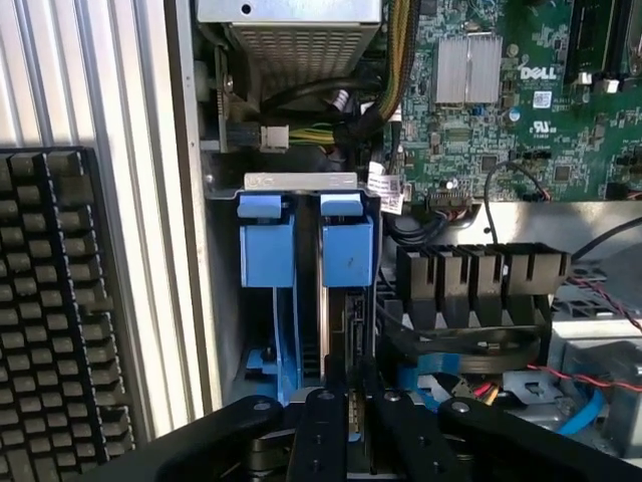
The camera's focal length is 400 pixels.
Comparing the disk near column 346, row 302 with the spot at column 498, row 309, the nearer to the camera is the disk near column 346, row 302.
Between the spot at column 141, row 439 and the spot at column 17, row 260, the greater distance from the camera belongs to the spot at column 141, row 439.
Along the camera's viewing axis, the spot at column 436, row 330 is 0.229 metres out.
